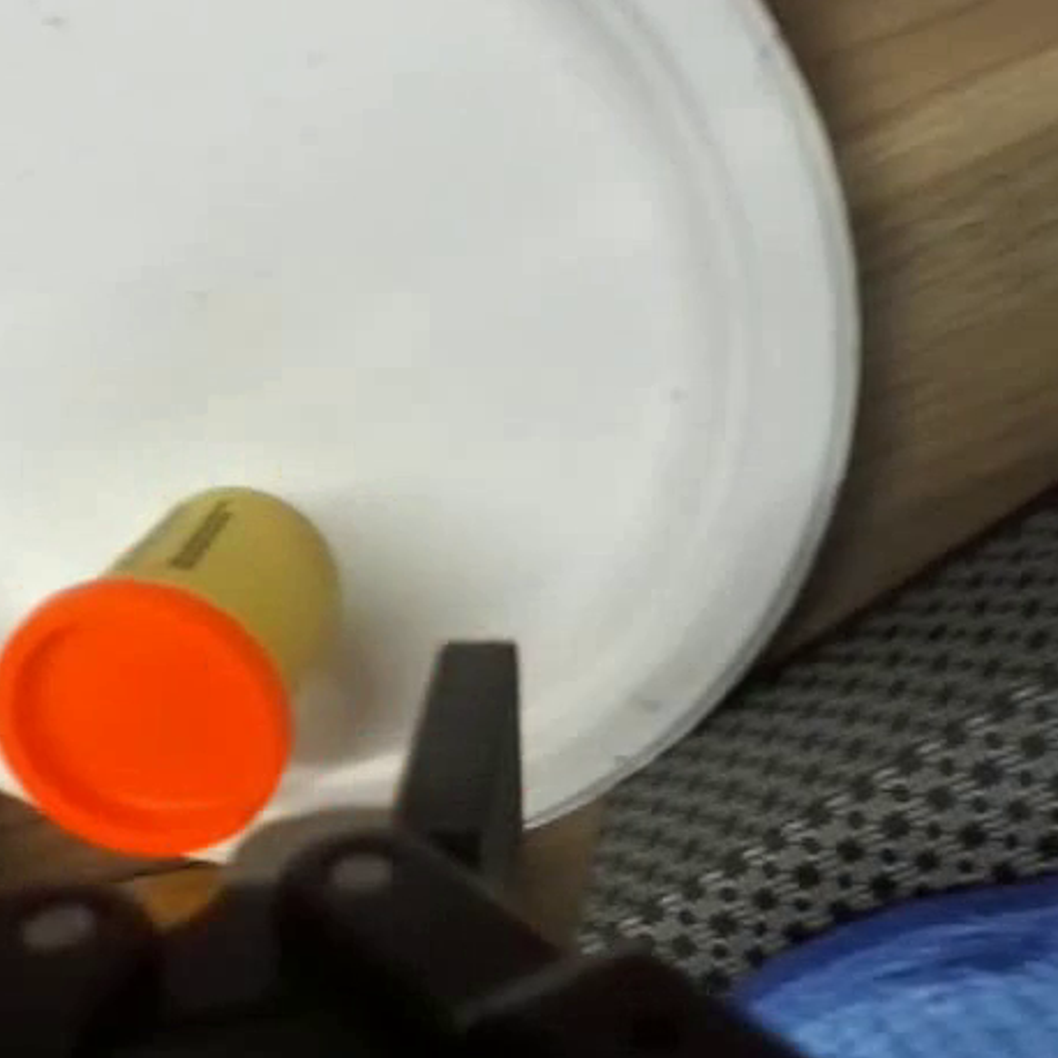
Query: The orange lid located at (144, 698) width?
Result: Approximately 4.9 cm
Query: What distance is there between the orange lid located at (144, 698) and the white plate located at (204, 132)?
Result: Approximately 9.7 cm
